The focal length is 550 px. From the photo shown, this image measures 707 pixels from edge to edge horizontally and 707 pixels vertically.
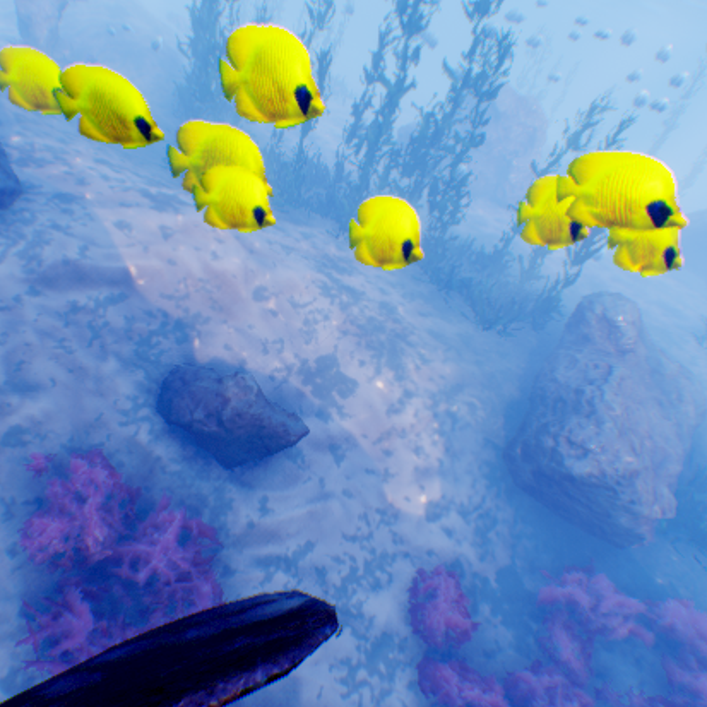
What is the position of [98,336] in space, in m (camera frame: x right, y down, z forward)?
(-4.54, -0.29, 9.33)

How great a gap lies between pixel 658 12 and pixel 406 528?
64980 mm

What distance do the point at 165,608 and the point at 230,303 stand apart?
5.89 m

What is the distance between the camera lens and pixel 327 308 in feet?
40.8

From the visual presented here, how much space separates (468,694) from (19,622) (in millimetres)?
6617

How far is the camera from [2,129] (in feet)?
39.0

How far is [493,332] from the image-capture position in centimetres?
1520

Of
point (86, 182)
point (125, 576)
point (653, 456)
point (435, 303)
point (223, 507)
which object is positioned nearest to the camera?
point (125, 576)

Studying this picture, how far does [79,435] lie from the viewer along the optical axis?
845 cm

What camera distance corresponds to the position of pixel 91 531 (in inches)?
282

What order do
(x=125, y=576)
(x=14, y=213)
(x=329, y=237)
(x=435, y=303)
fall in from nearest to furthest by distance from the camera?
(x=125, y=576)
(x=14, y=213)
(x=435, y=303)
(x=329, y=237)

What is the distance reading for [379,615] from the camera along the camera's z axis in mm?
9224

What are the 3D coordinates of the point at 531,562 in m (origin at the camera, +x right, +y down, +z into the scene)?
(3.55, 4.26, 11.39)

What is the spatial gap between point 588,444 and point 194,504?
7.81 m

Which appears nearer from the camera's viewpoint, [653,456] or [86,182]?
[86,182]

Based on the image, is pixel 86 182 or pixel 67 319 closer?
pixel 67 319

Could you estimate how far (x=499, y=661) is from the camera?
32.2 feet

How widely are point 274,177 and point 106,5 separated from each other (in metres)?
16.0

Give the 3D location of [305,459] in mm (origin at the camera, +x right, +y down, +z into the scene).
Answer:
(-943, 2009, 10215)

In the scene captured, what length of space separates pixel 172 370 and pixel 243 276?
9.02 ft

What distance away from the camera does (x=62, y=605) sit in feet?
22.2

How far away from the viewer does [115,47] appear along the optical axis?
68.4ft
